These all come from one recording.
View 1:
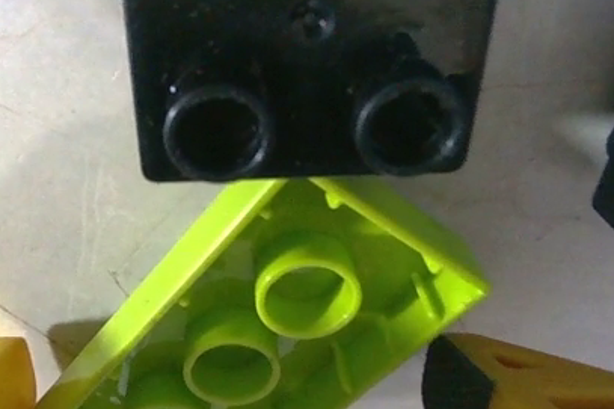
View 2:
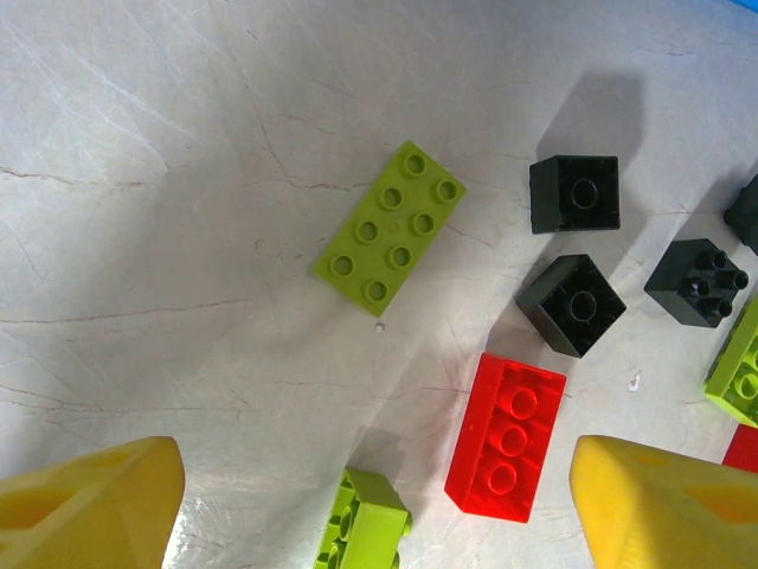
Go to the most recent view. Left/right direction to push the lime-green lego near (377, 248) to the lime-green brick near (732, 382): right.
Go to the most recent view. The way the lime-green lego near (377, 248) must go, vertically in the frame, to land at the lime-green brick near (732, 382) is down.
